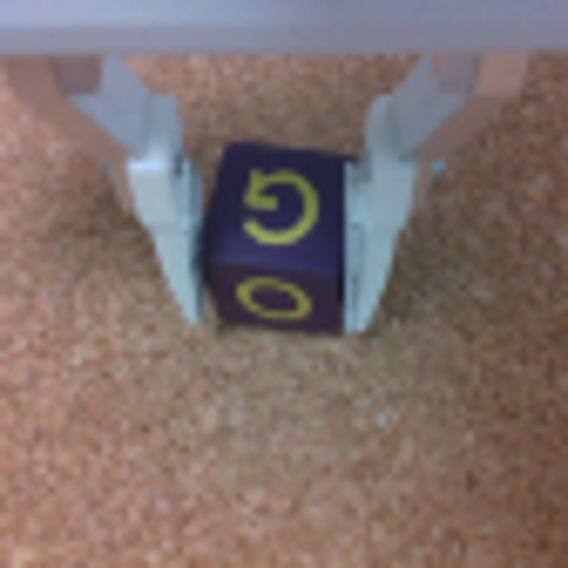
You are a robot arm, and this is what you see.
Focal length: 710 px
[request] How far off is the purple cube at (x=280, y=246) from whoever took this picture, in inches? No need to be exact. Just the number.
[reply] 7
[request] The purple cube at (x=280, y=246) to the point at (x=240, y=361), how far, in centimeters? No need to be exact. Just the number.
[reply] 4
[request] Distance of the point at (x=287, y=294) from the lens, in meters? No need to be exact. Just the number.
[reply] 0.18
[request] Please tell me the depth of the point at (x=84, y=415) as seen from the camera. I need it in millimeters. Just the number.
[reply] 188
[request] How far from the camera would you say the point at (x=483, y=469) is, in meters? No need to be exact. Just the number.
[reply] 0.18
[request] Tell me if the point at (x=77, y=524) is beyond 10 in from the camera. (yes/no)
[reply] No.
